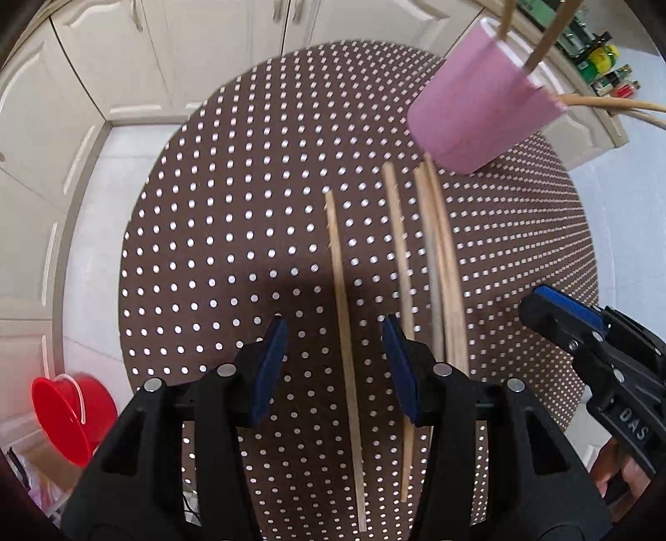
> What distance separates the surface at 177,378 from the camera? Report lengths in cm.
11.3 centimeters.
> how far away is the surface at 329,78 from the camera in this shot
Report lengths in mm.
173 millimeters.
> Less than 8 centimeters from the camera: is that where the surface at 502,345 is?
No.
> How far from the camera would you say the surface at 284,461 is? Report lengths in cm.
11.7 centimeters.
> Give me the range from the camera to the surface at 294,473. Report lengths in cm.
11.6 centimeters.
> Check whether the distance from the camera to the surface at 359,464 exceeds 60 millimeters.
Yes.
